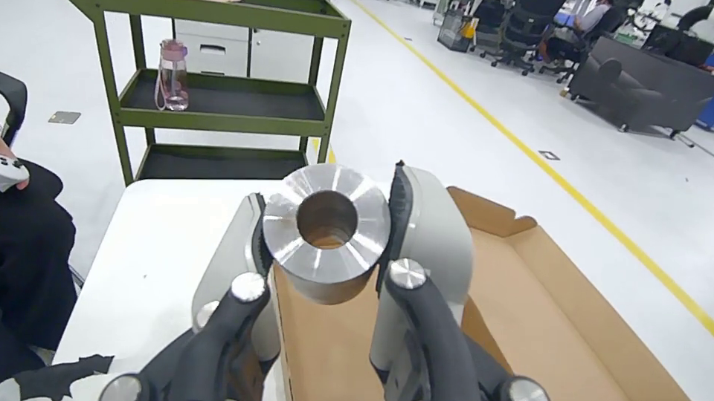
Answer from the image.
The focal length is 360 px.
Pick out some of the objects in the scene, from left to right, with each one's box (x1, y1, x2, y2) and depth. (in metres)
- pink water bottle: [155, 39, 189, 111]; 1.110 m
- white drawer cabinet: [178, 33, 248, 77]; 1.734 m
- white drawer cabinet: [251, 30, 314, 83]; 1.835 m
- black office chair: [538, 5, 628, 84]; 3.226 m

